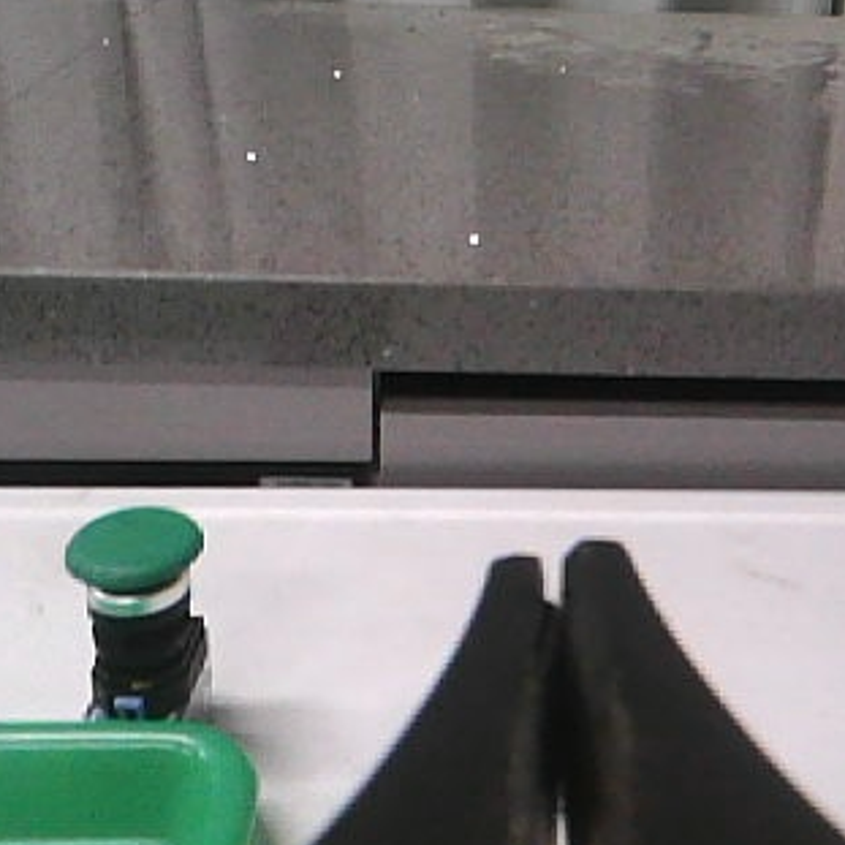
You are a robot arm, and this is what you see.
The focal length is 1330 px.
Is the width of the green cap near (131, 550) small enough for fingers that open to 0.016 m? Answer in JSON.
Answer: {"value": false}
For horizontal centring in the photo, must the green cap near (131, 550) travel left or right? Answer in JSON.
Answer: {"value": "right"}
